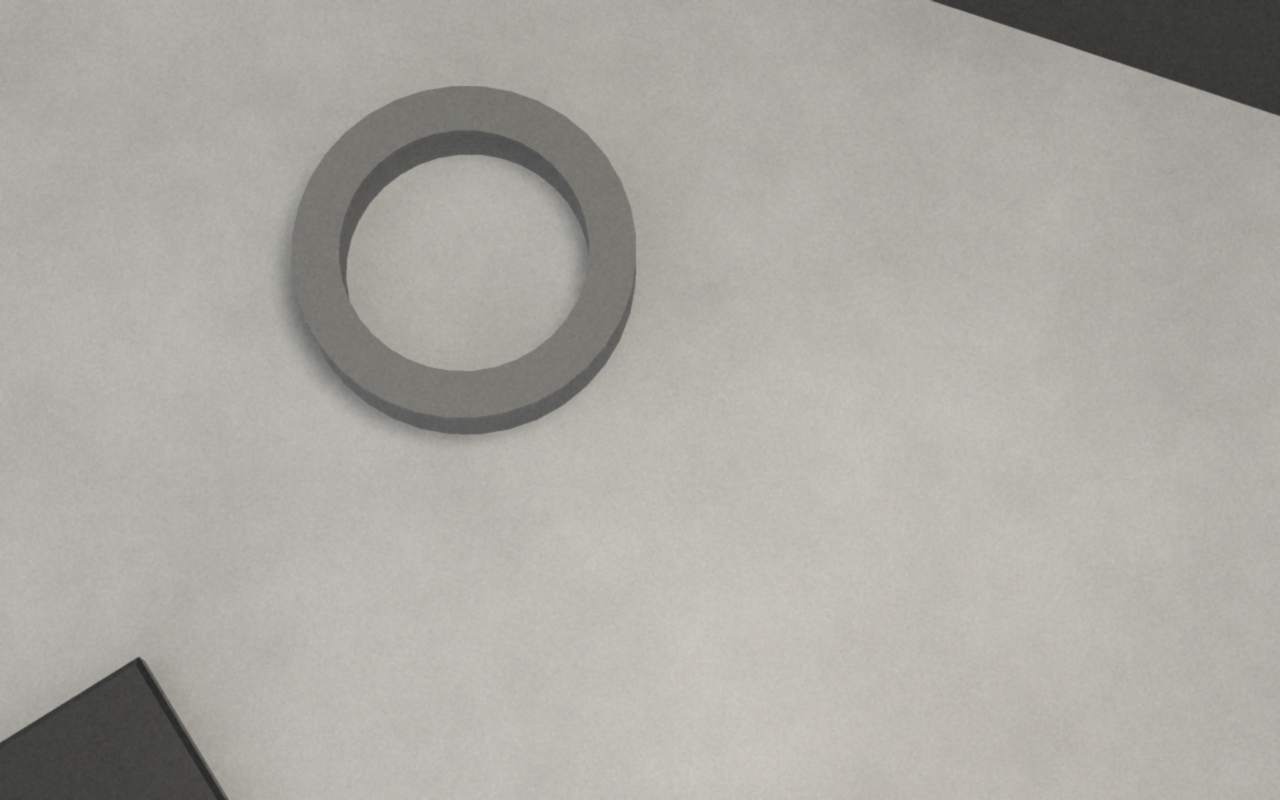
Pixel <96, 638> is at a depth of 82.8 centimeters.
The camera sees pixel <407, 91> at a depth of 86.8 centimeters.
Pixel <571, 75> and pixel <407, 91> are 5.2 centimeters apart.
Measured from the camera, pixel <571, 75> is 87.0 centimeters away.
Pixel <1254, 133> appears at a camera distance of 86.7 centimeters.
The camera depth at pixel <734, 424> is 84.5 centimeters.
Pixel <63, 705> is at a depth of 80.9 centimeters.
From pixel <1254, 133> to pixel <144, 705> it is 38.7 centimeters.
